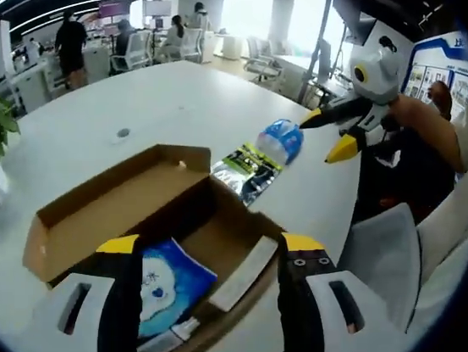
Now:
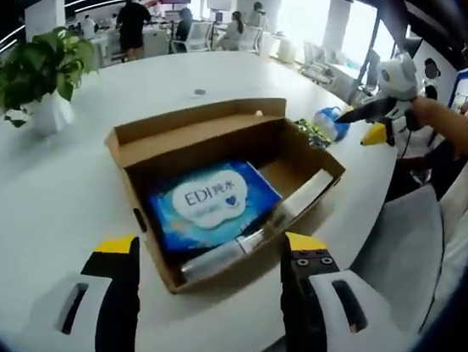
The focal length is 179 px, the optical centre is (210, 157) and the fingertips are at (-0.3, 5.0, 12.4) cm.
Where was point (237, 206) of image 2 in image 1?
[166, 297]
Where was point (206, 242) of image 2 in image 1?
[144, 332]
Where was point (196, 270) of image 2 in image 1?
out of view
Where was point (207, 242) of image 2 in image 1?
[145, 332]
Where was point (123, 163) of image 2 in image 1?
[48, 274]
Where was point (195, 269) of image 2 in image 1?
out of view
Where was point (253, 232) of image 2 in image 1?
[188, 318]
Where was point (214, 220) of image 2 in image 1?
[146, 313]
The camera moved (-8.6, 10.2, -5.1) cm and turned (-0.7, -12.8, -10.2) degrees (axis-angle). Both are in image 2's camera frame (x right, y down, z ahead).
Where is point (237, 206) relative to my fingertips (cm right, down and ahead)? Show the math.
Match in image 1: (166, 297)
Lens distortion: too large to triangulate
Estimated depth ≈ 24.1 cm
Right of the camera ≈ 3.7 cm
Down from the camera ≈ 6.8 cm
From the fingertips = (right, down, depth) − fingertips = (3.7, 6.8, 24.1) − (-0.3, 5.0, 12.4) = (4.0, 1.8, 11.7) cm
Between the fingers? no
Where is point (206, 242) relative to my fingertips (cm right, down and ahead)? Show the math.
Match in image 1: (144, 332)
Lens distortion: too large to triangulate
Estimated depth ≈ 20.5 cm
Right of the camera ≈ -0.5 cm
Down from the camera ≈ 10.5 cm
From the fingertips = (right, down, depth) − fingertips = (-0.5, 10.5, 20.5) − (-0.3, 5.0, 12.4) = (-0.2, 5.5, 8.1) cm
Between the fingers? no
